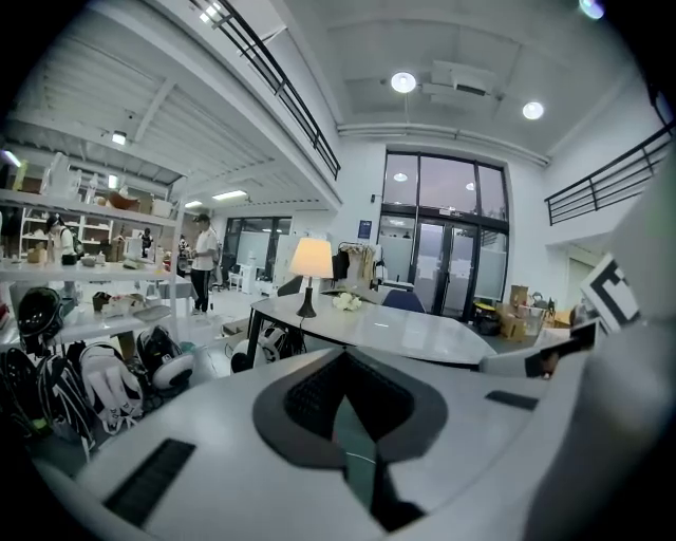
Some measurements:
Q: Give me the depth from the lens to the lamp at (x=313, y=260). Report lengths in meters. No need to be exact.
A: roughly 0.7 m
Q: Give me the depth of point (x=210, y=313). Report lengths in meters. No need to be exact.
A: roughly 2.4 m
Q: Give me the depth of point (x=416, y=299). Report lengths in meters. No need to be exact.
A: roughly 1.5 m
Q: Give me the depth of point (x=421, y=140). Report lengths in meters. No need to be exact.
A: roughly 3.4 m
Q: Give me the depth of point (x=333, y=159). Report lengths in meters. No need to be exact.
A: roughly 3.6 m
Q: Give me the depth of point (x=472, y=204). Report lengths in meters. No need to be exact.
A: roughly 3.3 m
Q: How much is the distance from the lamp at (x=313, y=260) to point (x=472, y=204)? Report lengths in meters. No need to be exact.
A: roughly 4.7 m
